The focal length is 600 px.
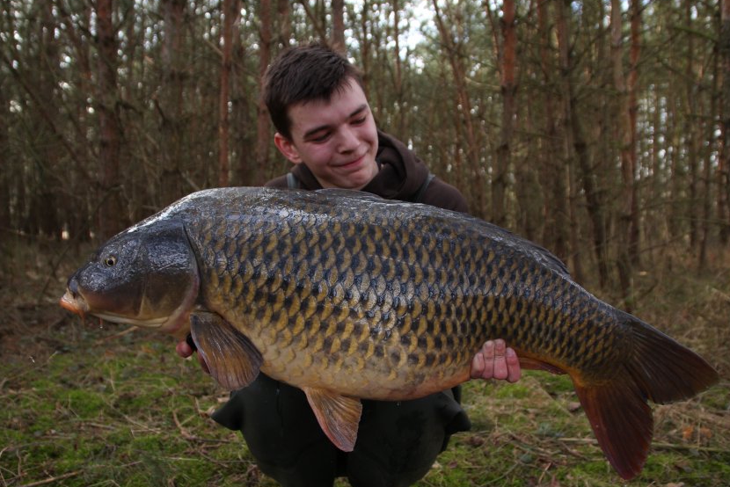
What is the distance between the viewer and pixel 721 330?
12.2ft

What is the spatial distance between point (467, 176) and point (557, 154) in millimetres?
3529

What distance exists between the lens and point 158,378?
3.52 m

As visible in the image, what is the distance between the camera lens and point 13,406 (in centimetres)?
291

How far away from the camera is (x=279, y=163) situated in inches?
241

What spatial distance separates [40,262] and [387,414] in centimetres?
777

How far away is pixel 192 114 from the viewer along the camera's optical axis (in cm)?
562

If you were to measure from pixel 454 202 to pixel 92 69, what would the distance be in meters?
7.97

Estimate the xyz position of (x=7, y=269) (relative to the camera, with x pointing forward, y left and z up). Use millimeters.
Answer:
(6150, 3669, -266)

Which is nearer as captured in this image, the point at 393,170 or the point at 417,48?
the point at 393,170

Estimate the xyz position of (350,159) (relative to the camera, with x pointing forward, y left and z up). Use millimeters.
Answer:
(2054, 50, 286)

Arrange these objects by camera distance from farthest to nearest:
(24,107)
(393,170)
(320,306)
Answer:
(24,107) → (393,170) → (320,306)

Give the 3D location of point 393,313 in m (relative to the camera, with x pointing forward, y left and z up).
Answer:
(1.47, -0.07, -0.17)

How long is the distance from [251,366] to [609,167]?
6.07m

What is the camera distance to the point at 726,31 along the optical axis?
3.09 meters

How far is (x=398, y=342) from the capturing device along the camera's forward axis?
4.82 ft

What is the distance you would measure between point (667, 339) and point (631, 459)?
0.33m

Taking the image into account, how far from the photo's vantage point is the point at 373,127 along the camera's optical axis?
2079mm

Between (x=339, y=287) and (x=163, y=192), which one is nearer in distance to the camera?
(x=339, y=287)

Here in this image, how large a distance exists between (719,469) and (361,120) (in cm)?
190

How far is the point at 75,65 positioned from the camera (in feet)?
25.8

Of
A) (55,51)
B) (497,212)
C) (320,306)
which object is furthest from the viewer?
(55,51)

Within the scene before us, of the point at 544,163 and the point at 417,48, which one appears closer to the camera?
the point at 544,163
